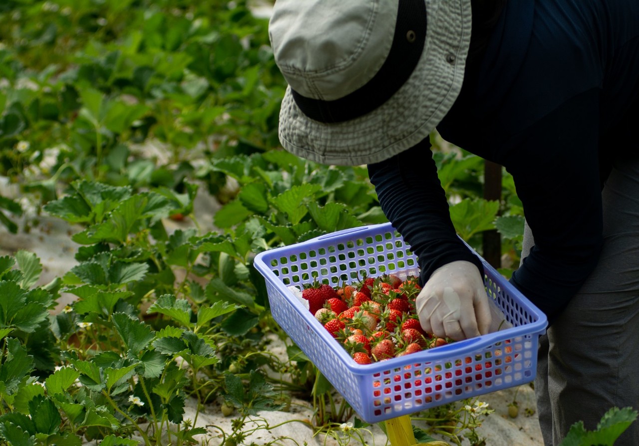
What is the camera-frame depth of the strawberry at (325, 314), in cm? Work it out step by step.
Edge pixels: (316, 319), (332, 310)
True size parallel to the image plane ≈ 2.4 cm
Size in the image = √((332 - 316)² + (319 - 310)²) = 18 px
Focal length ≈ 1970 px
Depth = focal length · true size / size in the image = 1970 · 2.4 / 18 = 262.7 cm
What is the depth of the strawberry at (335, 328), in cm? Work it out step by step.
Edge pixels: (330, 334), (344, 322)
True size parallel to the image plane ≈ 2.4 cm
Size in the image = √((344 - 330)² + (334 - 322)²) = 18 px
Depth = focal length · true size / size in the image = 1970 · 2.4 / 18 = 262.7 cm
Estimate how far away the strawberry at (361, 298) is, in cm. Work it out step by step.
Edge pixels: (352, 298), (370, 298)
True size parallel to the image plane ≈ 2.5 cm
Size in the image = 370 - 352 = 18 px
Depth = focal length · true size / size in the image = 1970 · 2.5 / 18 = 273.6 cm
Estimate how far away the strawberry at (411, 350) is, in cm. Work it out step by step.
Edge pixels: (397, 355), (422, 347)
True size parallel to the image plane ≈ 3.4 cm
Size in the image = √((422 - 397)² + (355 - 347)²) = 26 px
Depth = focal length · true size / size in the image = 1970 · 3.4 / 26 = 257.6 cm
